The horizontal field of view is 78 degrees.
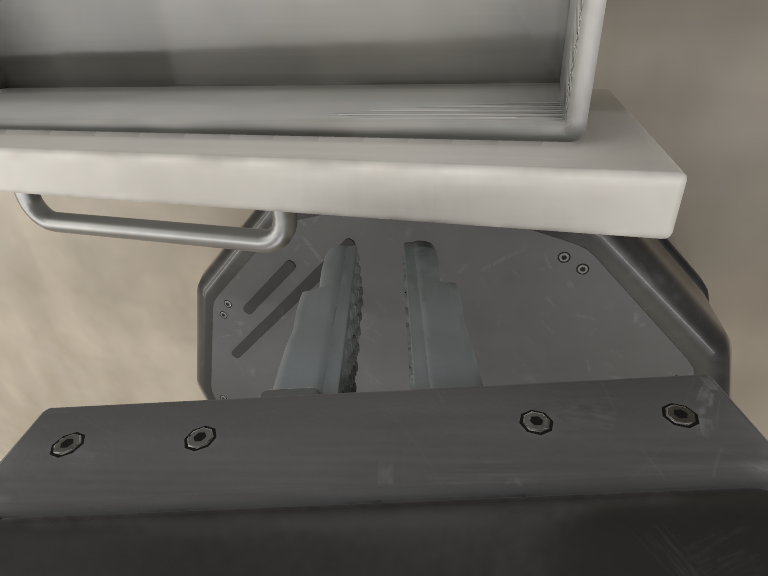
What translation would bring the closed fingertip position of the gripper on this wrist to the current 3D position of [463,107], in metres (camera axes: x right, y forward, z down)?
(0.028, 0.000, -0.056)

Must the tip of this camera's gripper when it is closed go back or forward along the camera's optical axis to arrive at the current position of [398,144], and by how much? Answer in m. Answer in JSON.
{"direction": "back", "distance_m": 0.025}

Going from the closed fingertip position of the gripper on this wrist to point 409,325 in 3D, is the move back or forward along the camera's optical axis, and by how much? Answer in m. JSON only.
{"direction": "back", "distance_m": 0.047}

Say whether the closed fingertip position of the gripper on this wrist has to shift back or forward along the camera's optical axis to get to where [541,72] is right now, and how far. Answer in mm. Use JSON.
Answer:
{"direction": "forward", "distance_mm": 55}

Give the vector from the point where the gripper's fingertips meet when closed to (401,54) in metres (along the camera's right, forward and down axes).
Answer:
(0.009, 0.069, -0.109)

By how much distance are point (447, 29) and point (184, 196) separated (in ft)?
0.498

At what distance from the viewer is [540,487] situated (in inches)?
2.40

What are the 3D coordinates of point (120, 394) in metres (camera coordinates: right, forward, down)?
(-0.577, 1.032, 0.233)

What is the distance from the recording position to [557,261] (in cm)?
33.5

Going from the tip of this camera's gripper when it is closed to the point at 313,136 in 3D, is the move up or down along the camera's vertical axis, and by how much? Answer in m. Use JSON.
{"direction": "up", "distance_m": 0.043}

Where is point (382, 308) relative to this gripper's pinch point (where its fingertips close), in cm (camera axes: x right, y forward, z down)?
(-0.1, 23.5, 2.4)

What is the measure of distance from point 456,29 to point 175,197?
15.5 cm

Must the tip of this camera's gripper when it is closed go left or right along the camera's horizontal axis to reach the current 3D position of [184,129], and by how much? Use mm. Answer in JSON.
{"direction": "left", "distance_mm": 69}

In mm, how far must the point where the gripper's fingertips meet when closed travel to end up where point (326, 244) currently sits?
227

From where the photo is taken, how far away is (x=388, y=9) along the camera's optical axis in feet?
0.739

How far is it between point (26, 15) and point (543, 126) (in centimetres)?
32.3

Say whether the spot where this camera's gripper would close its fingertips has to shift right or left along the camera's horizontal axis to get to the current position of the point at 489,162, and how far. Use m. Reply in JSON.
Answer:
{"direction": "right", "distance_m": 0.027}

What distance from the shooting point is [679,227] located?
543 mm

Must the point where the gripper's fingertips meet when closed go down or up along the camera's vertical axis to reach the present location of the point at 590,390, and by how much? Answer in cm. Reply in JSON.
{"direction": "down", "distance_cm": 2.3}

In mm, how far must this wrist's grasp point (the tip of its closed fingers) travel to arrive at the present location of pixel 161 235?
112
